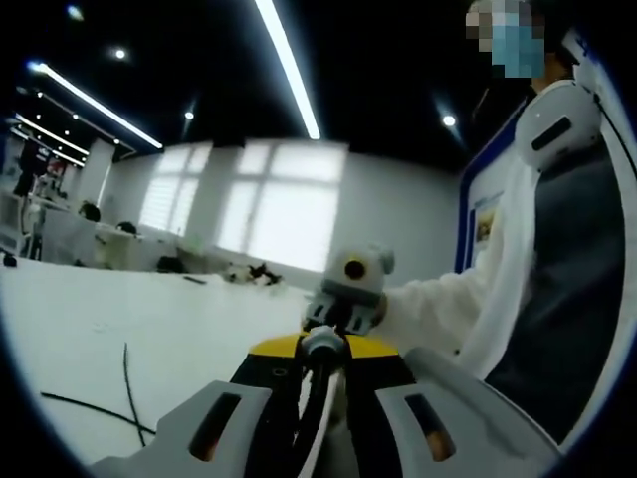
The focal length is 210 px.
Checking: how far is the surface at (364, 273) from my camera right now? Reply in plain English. Measured from the camera, the surface at (364, 273) is 0.25 m away.
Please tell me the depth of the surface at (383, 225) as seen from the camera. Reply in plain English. The range from the camera to the surface at (383, 225) is 2.49 m.
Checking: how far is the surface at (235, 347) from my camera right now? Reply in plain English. The depth of the surface at (235, 347) is 0.56 m.
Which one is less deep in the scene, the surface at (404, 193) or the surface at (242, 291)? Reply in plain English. Measured from the camera, the closer of the surface at (404, 193) and the surface at (242, 291) is the surface at (242, 291).
